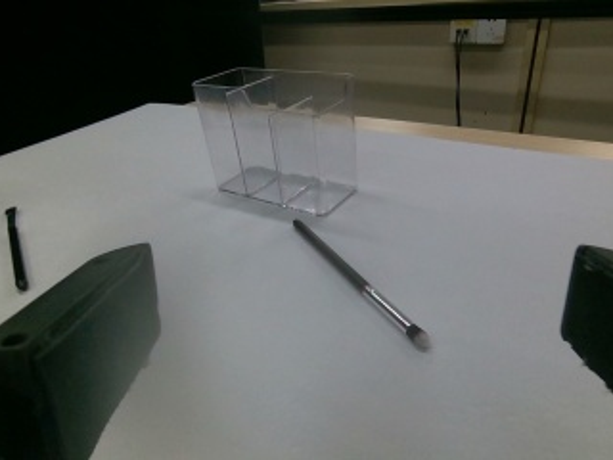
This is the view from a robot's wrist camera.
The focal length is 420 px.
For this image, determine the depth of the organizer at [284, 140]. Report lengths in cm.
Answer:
Approximately 31.8 cm
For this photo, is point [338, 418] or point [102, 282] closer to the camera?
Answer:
Point [102, 282]
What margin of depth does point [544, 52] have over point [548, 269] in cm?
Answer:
Approximately 99.3 cm
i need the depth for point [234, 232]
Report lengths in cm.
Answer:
Approximately 33.3 cm
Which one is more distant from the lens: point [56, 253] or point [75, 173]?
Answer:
Point [75, 173]
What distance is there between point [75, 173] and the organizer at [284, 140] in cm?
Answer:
Approximately 29.7 cm
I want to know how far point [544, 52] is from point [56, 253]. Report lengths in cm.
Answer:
Approximately 142.1 cm
